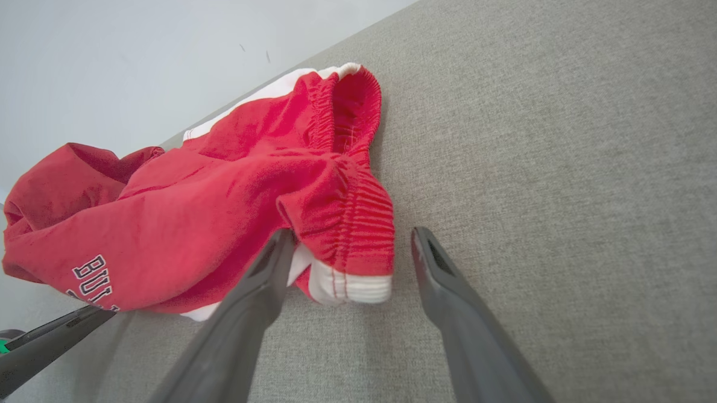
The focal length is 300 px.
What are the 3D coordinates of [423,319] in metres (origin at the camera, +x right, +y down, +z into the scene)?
(0.026, 0.047, 0.116)

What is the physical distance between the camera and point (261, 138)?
0.259 meters

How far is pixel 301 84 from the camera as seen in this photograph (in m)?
0.218

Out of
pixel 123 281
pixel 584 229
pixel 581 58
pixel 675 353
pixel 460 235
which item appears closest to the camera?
pixel 675 353

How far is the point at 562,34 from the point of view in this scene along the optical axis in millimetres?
169

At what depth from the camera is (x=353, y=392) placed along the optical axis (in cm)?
11.5

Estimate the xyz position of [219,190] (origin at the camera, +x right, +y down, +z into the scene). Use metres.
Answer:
(-0.064, -0.005, 0.136)

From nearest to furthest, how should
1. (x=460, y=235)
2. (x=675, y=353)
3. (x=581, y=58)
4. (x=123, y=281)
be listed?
(x=675, y=353)
(x=460, y=235)
(x=581, y=58)
(x=123, y=281)

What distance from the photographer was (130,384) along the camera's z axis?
18.2 cm

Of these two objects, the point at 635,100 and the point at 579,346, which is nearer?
the point at 579,346

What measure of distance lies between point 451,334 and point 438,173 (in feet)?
0.313

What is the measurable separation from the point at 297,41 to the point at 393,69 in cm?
37.1

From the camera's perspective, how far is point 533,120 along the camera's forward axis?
143 mm

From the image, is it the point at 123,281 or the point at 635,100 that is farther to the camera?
the point at 123,281

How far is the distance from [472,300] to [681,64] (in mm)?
152

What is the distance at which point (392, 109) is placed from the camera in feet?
0.668

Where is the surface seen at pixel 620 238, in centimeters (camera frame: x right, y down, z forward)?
(9.1, 1.3, 9.8)

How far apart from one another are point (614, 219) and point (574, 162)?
0.030 m

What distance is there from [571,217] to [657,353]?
4.9 cm

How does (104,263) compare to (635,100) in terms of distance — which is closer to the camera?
(635,100)

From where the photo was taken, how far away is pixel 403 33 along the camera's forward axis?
279 mm

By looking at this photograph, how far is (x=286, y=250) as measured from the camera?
0.315 ft

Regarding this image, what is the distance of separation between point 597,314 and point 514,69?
13.9 cm
